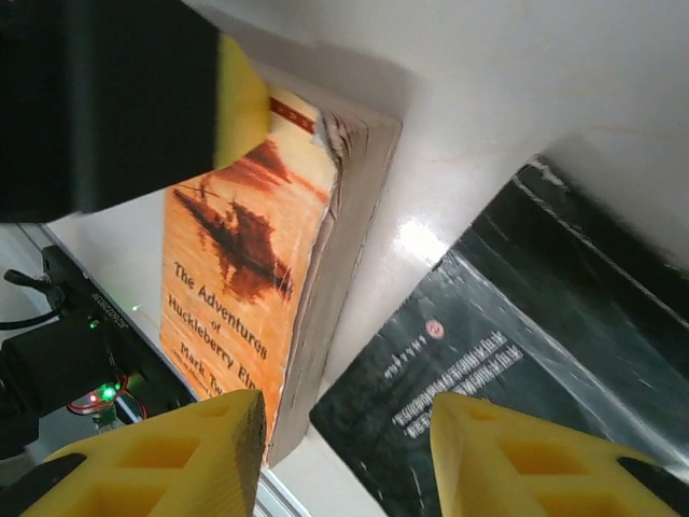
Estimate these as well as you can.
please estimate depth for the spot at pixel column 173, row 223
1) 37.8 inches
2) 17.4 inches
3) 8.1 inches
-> 3) 8.1 inches
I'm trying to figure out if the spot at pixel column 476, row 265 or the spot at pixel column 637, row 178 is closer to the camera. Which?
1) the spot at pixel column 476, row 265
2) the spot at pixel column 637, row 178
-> 2) the spot at pixel column 637, row 178
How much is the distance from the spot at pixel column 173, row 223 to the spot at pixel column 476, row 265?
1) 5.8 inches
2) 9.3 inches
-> 1) 5.8 inches
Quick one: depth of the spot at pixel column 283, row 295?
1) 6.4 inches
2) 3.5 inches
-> 1) 6.4 inches
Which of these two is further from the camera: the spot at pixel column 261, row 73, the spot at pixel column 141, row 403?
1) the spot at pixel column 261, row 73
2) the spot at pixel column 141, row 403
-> 2) the spot at pixel column 141, row 403
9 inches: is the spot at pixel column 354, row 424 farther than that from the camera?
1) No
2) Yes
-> 1) No
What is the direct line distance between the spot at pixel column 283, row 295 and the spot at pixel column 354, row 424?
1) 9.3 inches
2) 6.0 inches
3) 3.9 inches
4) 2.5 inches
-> 4) 2.5 inches
